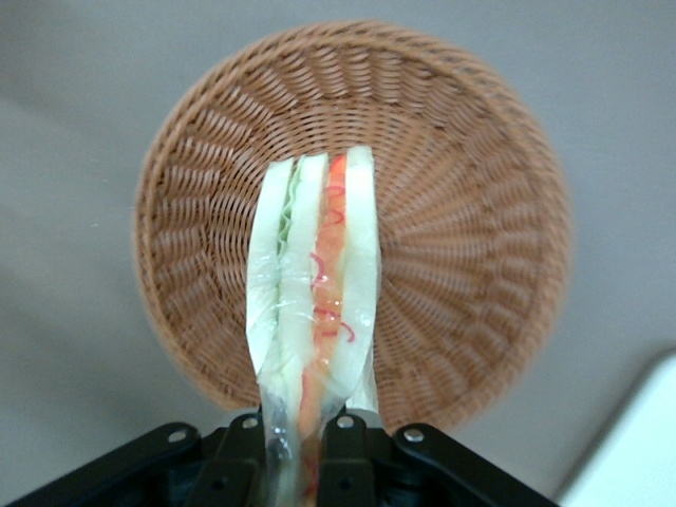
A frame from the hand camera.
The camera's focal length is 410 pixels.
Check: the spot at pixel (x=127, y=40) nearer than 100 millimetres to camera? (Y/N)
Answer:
N.
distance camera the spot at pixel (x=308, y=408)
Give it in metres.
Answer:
Approximately 0.122 metres.
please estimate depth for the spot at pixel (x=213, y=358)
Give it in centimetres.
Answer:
31.3 centimetres, roughly.
